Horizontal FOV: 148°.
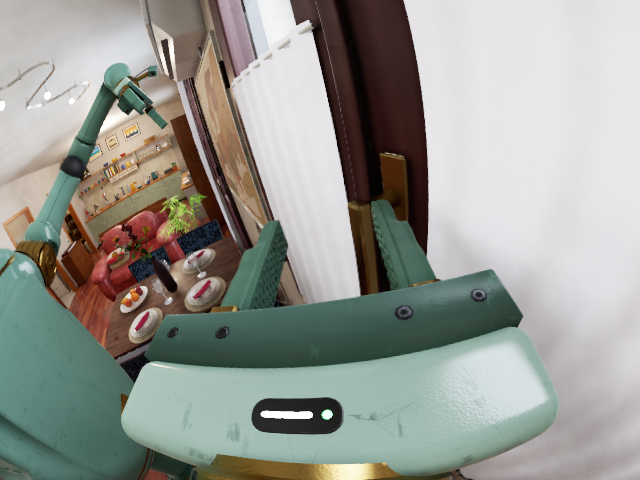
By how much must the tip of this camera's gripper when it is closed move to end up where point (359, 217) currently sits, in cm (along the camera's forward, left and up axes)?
(3.6, -2.6, 0.8)

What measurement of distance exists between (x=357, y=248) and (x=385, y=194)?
0.171ft

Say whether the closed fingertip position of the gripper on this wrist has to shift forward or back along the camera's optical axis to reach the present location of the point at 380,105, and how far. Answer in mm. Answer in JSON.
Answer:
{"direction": "forward", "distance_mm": 24}

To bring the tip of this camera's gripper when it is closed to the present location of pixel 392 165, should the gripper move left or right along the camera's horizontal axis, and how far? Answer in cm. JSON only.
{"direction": "right", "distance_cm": 5.5}

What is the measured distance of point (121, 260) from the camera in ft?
9.20

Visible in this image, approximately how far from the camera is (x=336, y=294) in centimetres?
50.1

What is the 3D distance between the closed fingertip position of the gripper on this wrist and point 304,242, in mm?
371

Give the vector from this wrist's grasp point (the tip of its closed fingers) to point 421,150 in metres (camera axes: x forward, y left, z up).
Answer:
(0.012, -0.070, 0.056)

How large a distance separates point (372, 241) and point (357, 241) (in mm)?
13

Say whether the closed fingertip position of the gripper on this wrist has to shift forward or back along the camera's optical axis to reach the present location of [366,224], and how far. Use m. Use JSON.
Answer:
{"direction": "forward", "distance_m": 0.041}

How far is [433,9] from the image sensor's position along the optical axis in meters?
0.09

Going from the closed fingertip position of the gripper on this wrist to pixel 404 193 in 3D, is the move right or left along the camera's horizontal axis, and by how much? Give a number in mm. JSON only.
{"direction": "right", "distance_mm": 66}

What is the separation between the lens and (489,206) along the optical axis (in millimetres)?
125

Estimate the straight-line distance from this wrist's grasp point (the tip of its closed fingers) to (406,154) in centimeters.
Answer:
9.0

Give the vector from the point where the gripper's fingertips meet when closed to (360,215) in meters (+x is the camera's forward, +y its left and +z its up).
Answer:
(0.035, -0.026, 0.009)

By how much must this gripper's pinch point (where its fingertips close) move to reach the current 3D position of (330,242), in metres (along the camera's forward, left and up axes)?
(0.236, -0.012, -0.014)

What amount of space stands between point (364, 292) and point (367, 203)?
0.318 ft

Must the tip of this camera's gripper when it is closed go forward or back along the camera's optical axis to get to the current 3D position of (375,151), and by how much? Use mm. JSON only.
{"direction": "forward", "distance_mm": 58}

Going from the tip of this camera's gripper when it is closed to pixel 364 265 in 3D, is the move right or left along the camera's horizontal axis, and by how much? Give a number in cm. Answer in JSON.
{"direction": "right", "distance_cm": 3.5}

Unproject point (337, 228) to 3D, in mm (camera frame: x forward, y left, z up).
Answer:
(333, -24, 15)
